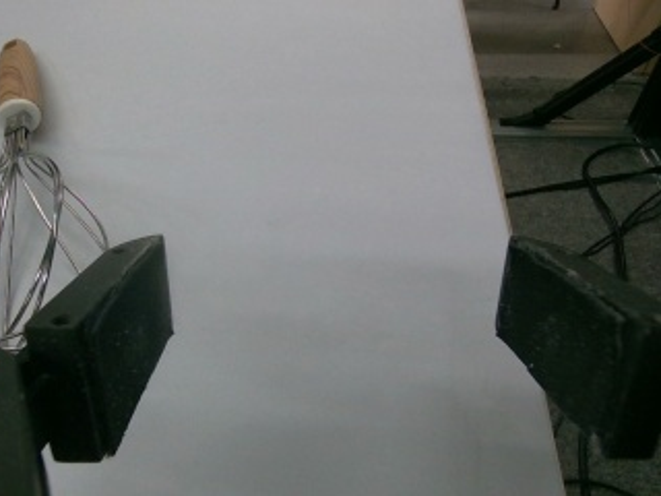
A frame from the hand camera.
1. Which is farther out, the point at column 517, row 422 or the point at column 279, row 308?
point at column 279, row 308
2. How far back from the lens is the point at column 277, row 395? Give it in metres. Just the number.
0.123
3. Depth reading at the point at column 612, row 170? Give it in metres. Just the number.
1.149
